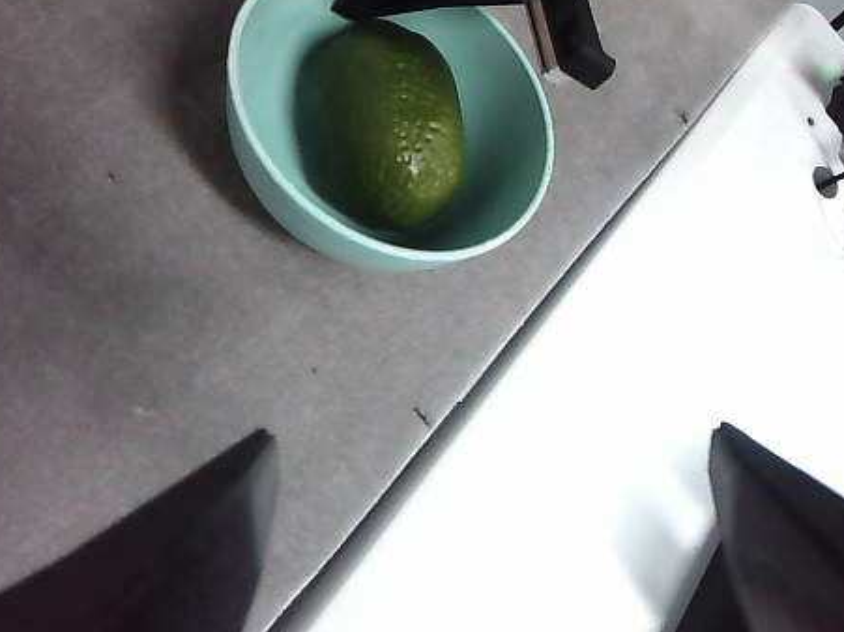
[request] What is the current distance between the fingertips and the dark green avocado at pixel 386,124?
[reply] My estimate: 7.5 in.
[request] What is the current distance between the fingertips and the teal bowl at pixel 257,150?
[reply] My estimate: 6.8 in.
